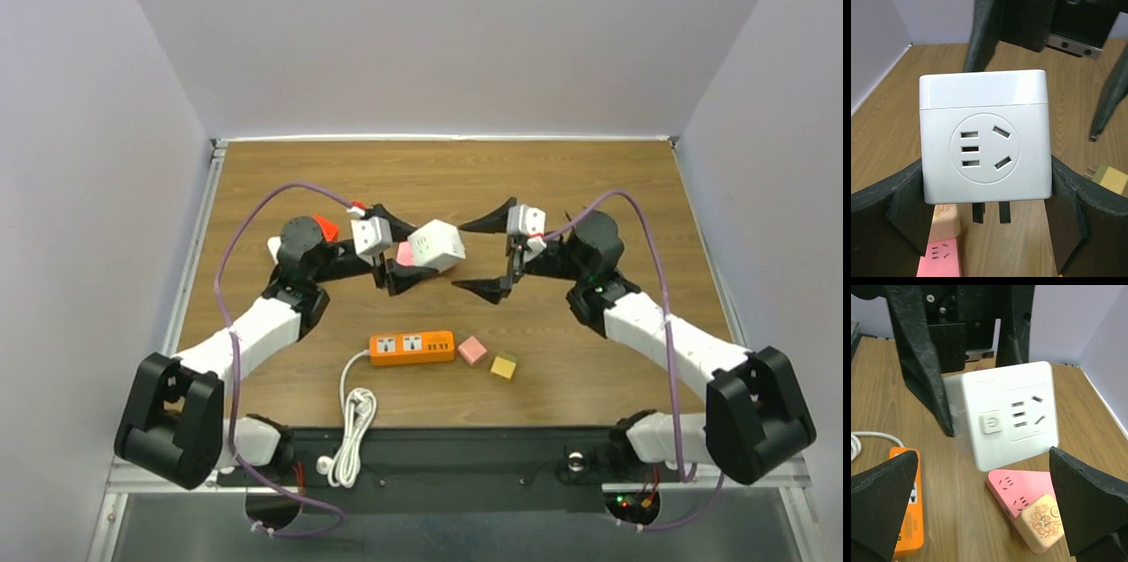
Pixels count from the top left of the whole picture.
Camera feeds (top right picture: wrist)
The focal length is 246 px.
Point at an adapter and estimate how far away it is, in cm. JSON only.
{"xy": [984, 142], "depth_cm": 10.8}
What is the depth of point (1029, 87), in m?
0.108
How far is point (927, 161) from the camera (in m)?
0.108
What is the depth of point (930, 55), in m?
0.754
